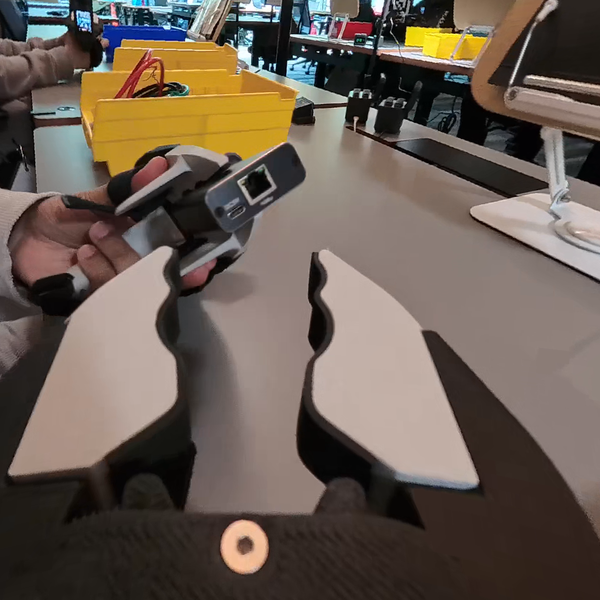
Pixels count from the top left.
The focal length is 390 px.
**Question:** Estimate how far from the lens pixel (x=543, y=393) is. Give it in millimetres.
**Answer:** approximately 294 millimetres

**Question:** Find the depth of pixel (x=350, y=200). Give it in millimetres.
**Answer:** approximately 516 millimetres

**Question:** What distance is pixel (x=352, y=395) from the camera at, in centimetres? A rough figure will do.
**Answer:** approximately 8 centimetres

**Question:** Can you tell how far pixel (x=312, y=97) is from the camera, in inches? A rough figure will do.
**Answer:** approximately 40 inches

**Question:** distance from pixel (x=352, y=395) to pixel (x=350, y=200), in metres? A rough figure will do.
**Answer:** approximately 0.46 metres

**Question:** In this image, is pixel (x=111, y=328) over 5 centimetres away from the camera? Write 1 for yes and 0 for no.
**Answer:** 1

